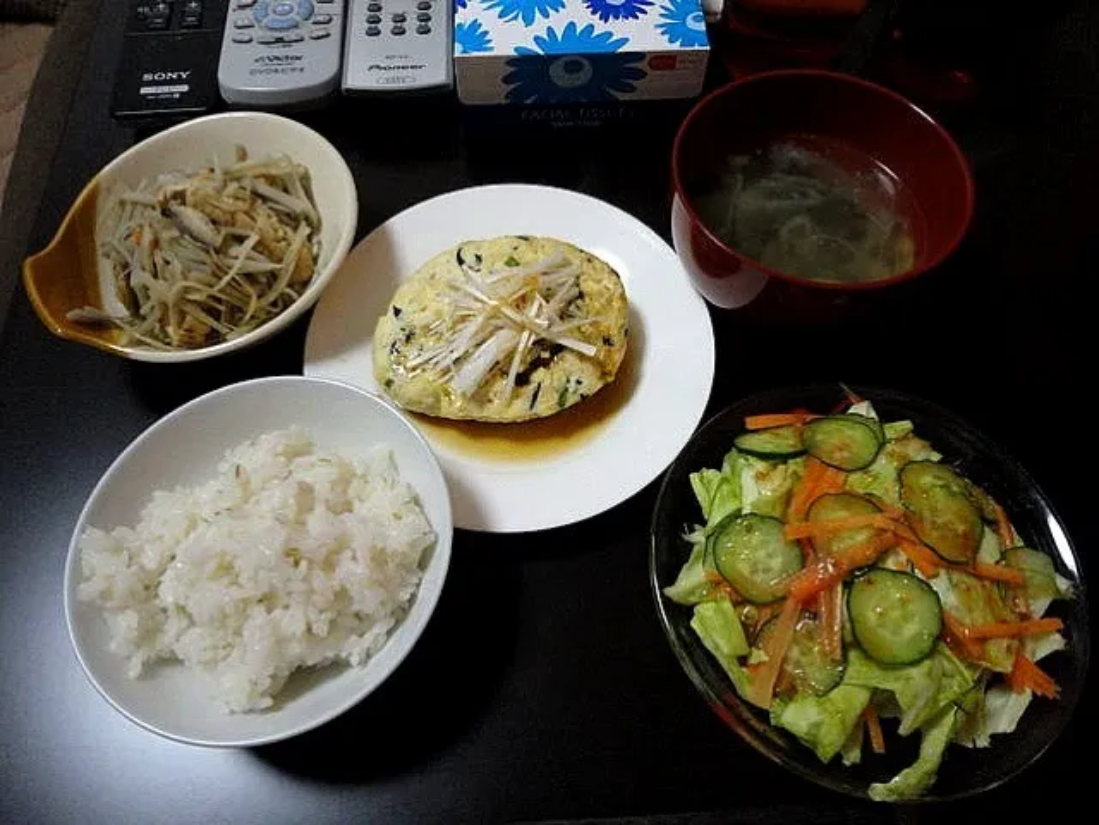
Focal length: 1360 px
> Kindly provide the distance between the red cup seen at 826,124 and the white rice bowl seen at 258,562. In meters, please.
0.30 meters
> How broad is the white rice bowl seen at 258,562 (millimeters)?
129 millimeters
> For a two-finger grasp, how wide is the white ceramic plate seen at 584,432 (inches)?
6 inches
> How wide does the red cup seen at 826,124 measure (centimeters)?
12 centimeters
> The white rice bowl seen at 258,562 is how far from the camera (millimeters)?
509 millimeters
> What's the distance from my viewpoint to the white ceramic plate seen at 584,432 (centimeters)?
57 centimeters
